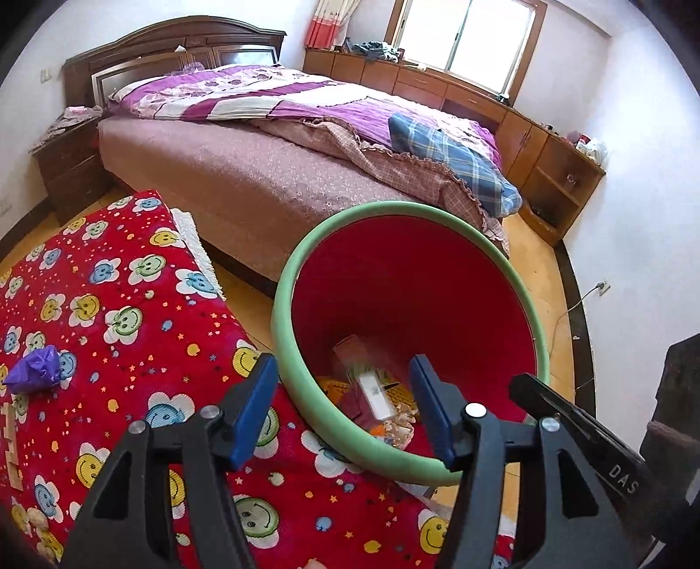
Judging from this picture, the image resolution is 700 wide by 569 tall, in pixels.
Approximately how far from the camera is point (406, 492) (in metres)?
0.125

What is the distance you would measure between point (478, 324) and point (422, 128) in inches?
20.49

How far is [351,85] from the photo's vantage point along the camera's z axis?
5.053 feet

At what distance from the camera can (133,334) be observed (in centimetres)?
14.6

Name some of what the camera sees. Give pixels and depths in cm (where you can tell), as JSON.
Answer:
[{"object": "bed", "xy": [271, 175], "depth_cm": 54.7}, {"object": "red smiley-patterned table", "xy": [131, 307], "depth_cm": 15.8}, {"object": "white packet", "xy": [374, 392], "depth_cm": 32.8}, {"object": "crumpled purple bag", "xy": [35, 370]}]

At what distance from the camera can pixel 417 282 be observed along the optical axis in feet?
1.013

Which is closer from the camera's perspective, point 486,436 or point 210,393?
point 486,436

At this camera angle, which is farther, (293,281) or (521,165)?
(521,165)

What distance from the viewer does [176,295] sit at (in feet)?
0.569

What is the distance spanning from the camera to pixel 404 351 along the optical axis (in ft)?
1.269

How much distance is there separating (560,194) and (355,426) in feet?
8.171

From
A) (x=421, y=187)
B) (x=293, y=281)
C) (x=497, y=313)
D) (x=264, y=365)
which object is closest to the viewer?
(x=264, y=365)

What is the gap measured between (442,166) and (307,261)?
1.344 ft

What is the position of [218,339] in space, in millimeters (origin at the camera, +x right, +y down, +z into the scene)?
(-83, 33, 159)

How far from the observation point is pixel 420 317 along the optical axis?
340mm

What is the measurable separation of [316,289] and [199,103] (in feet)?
3.539

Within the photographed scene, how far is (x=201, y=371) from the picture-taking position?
142 mm

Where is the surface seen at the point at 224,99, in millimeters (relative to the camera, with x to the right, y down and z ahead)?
(-485, -750, 785)
